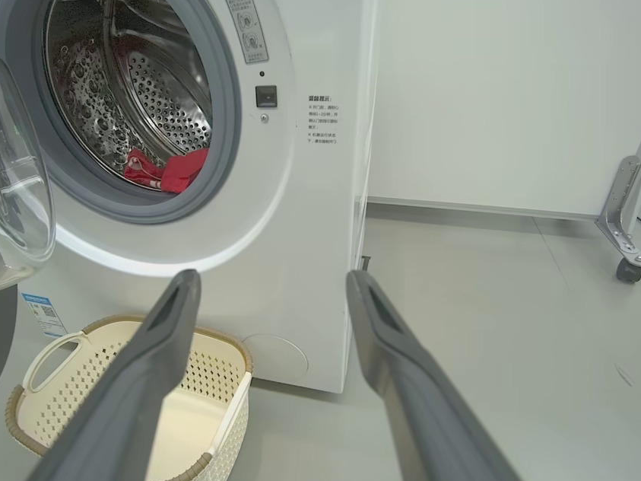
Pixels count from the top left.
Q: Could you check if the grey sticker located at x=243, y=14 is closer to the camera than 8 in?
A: no
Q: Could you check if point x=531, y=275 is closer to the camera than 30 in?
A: no
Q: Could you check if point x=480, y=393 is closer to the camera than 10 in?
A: no
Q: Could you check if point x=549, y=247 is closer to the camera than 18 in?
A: no
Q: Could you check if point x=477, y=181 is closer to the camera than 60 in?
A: yes
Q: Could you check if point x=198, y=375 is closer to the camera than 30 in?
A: yes
